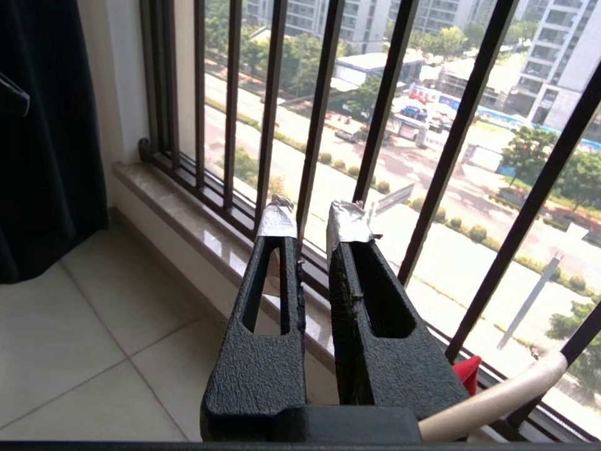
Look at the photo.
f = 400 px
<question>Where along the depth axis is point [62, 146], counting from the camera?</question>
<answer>52.0 centimetres</answer>
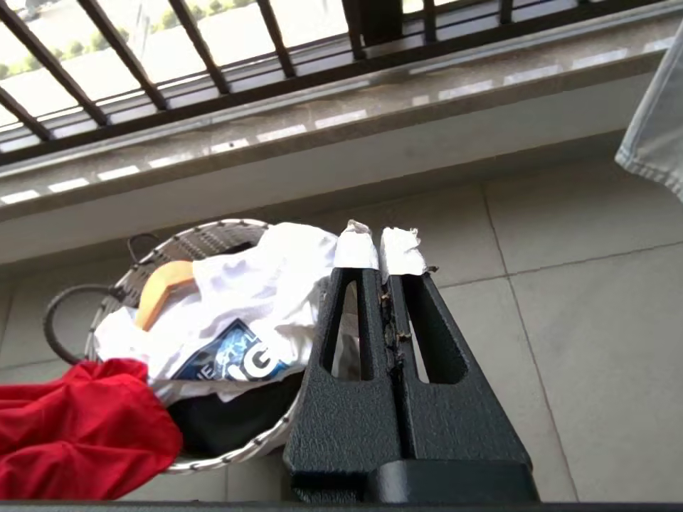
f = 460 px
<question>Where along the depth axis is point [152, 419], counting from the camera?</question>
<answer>57.0 centimetres</answer>
